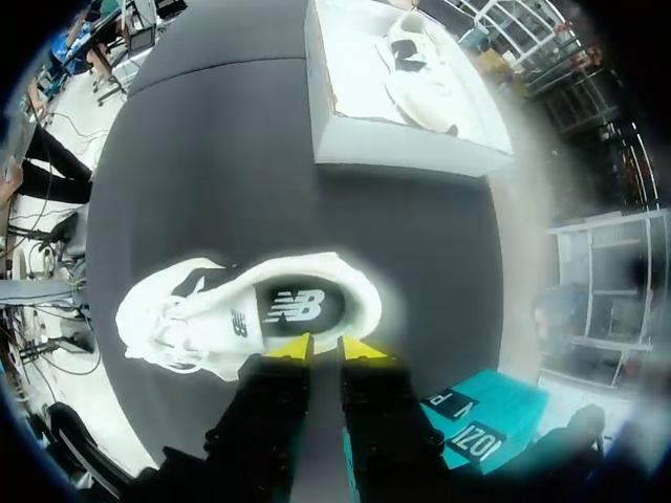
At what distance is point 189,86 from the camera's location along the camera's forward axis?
23.4 cm

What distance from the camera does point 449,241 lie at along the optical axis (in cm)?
28.9

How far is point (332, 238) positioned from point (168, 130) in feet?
0.969

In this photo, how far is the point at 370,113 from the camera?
0.281m

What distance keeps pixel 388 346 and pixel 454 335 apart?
117 mm

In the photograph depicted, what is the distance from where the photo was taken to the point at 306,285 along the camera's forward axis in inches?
8.28

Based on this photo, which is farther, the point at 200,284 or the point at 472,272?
the point at 472,272

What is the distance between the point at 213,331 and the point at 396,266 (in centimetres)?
21.8

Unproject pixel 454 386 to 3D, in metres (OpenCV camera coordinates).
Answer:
(0.209, 0.221, 0.274)

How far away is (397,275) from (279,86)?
1.066ft

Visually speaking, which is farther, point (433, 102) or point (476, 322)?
point (476, 322)

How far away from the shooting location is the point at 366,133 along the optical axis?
19.4 centimetres

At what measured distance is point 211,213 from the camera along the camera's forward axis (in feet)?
0.767

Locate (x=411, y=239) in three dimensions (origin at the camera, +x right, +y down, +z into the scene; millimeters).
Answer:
(109, -17, 277)

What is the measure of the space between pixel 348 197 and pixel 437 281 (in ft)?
0.549

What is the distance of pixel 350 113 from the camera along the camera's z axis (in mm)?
167

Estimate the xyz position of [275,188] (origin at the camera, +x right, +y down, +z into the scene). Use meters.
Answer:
(-0.063, -0.077, 0.250)

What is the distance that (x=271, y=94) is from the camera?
0.258 m

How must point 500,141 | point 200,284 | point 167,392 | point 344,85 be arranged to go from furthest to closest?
point 344,85 > point 500,141 > point 167,392 > point 200,284

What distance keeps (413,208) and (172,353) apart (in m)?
0.322

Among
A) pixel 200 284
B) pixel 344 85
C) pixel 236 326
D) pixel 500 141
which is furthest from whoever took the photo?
pixel 344 85

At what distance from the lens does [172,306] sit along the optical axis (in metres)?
0.146
